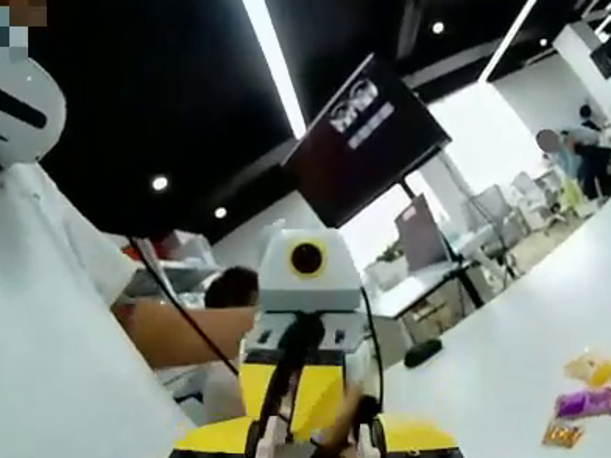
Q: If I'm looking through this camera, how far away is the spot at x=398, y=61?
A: It's 317.7 centimetres away.
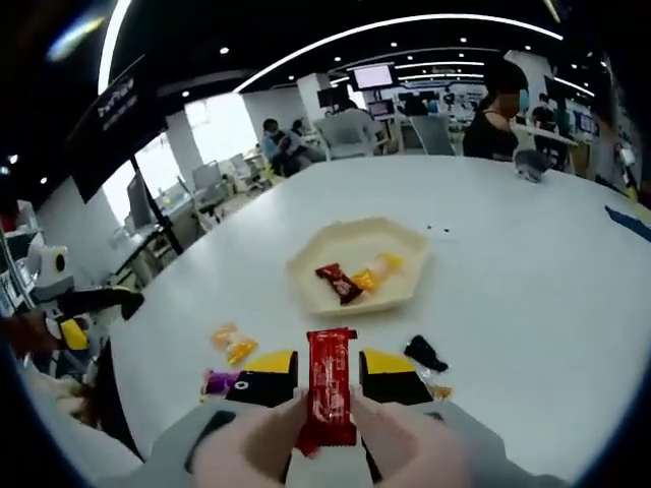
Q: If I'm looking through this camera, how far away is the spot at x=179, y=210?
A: It's 168.8 centimetres away.
